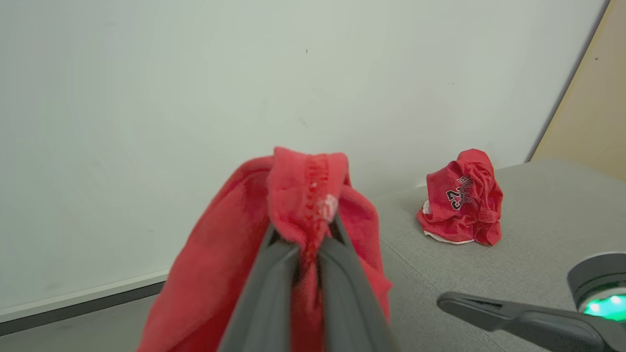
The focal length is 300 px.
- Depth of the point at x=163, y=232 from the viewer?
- Somewhere near 666 millimeters.
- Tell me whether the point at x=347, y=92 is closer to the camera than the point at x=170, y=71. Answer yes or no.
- no
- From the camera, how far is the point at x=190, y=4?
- 495 millimeters from the camera.
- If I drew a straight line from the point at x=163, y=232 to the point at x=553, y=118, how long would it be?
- About 1719 millimeters, straight-line.
